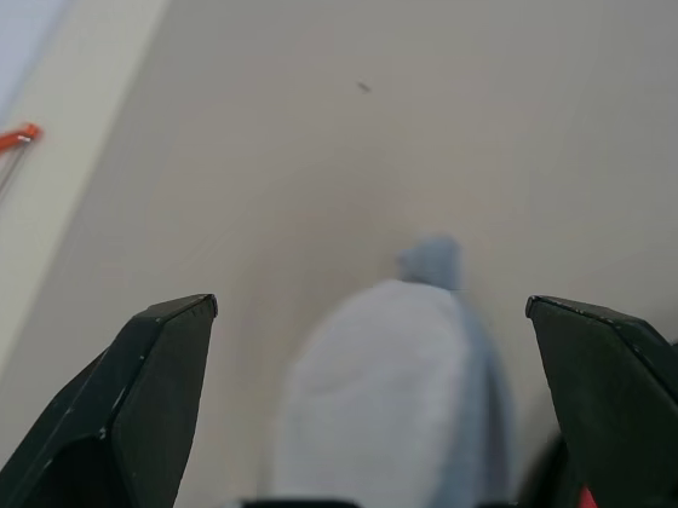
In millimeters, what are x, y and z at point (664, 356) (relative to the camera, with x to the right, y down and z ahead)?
(48, 15, 70)

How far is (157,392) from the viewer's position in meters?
0.070

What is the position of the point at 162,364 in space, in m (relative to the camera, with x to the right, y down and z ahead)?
(-0.027, 0.017, 0.073)

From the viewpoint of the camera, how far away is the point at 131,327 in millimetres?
77

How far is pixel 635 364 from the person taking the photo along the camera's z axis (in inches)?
2.73

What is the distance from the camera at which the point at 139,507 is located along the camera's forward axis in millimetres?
63

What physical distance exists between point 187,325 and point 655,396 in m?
0.075

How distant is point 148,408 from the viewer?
6.7cm

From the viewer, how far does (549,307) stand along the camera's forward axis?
9.8 centimetres

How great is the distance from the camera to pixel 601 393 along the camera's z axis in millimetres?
77

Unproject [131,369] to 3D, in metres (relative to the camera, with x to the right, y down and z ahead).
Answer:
(-0.029, 0.016, 0.066)

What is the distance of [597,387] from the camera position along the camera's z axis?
0.256ft

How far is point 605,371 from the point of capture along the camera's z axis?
0.076 meters
